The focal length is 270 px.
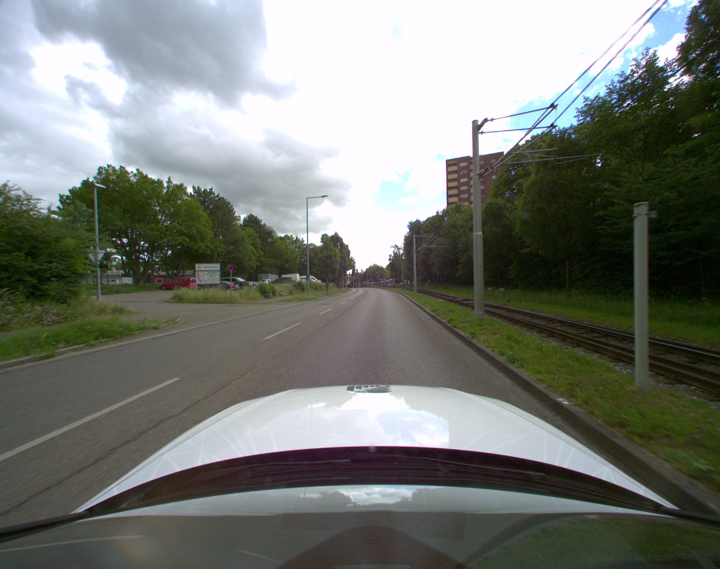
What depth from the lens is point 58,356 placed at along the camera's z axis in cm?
567

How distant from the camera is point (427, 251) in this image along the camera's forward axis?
5860 centimetres

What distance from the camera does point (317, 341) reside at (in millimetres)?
7142

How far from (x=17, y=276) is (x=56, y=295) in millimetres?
1182

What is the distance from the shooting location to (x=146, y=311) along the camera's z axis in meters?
15.7

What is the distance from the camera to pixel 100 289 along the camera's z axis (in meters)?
12.9

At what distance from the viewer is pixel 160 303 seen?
69.1 ft

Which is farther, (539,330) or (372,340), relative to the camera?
(539,330)

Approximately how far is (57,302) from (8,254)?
213 centimetres

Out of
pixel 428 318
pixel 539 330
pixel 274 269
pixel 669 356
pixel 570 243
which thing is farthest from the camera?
pixel 274 269

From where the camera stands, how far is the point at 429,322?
10096mm

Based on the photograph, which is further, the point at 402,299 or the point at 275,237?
the point at 275,237

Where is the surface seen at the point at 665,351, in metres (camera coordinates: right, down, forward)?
(6.76, 1.52, 6.07)

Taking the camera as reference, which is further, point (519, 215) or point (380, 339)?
point (519, 215)

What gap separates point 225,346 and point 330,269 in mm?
31117

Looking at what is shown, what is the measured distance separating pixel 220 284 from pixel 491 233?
25.7m

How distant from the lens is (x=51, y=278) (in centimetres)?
1026

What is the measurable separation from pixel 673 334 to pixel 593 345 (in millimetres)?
3115

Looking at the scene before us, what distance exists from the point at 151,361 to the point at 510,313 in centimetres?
1424

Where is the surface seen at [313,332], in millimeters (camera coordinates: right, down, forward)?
(-1628, 1546, 8503)

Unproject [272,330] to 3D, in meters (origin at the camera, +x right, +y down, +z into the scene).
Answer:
(-3.11, 1.58, 9.09)

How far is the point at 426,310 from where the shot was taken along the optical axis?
42.7 ft

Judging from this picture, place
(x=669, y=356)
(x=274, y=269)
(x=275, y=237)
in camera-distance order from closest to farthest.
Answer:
(x=669, y=356) < (x=274, y=269) < (x=275, y=237)
